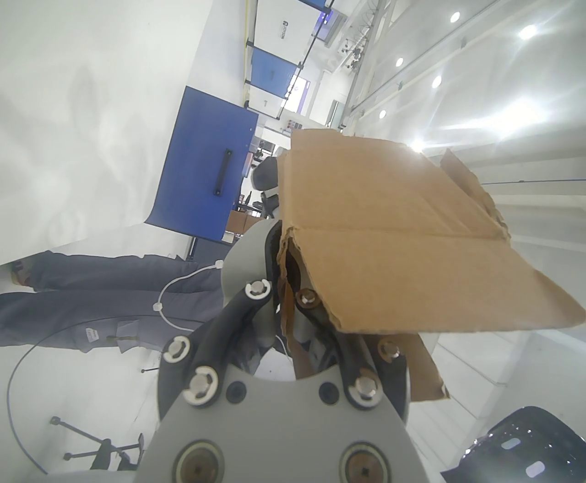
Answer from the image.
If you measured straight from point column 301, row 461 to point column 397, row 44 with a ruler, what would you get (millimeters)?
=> 6938mm
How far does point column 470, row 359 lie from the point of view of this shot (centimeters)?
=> 348.8cm
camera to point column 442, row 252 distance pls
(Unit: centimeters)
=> 9.1cm
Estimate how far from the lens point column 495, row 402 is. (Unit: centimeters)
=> 311.2cm
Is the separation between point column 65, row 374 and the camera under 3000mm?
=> Yep
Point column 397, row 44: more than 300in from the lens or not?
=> Nope
